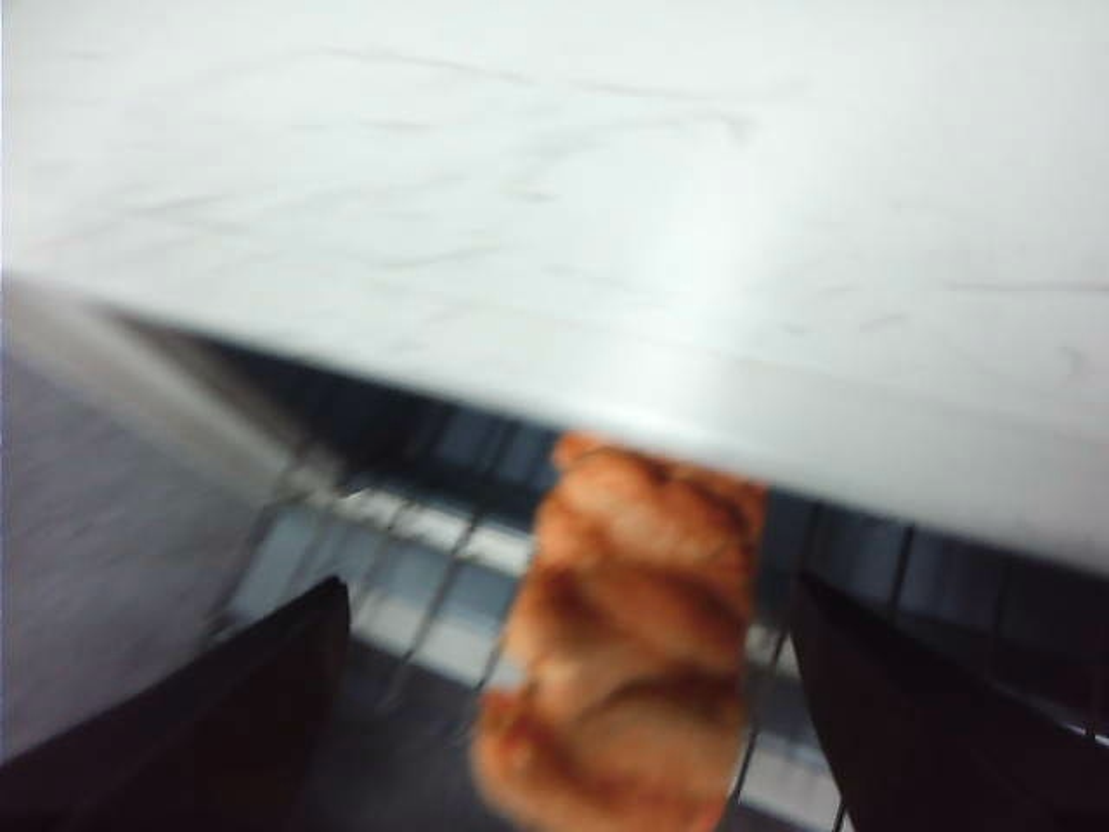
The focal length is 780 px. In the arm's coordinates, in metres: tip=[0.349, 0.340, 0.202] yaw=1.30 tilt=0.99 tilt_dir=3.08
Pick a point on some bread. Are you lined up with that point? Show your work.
Bread: pixel (631, 631)
Spot straight below the gripper: (635, 675)
Error right in the picture ≈ 0.000 m
Error up in the picture ≈ 0.008 m
Picture right, in the arm's axes = (cos(yaw), sin(yaw)) = (cos(1.30), sin(1.30)) = (0.267, 0.964)
Picture up, in the arm's axes = (-sin(yaw), cos(yaw)) = (-0.964, 0.267)
Move = error right · picture right + error up · picture up = 0.000 · (0.267, 0.964) + 0.008 · (-0.964, 0.267) = (-0.008, 0.002) m
Goal = tip + move = (0.349, 0.340) + (-0.008, 0.002) = (0.341, 0.342) m
Length of the move = √((-0.008)² + 0.002²) = 0.008 m
Lined up (within 0.02 m)? 0.008 < 0.02, so yes
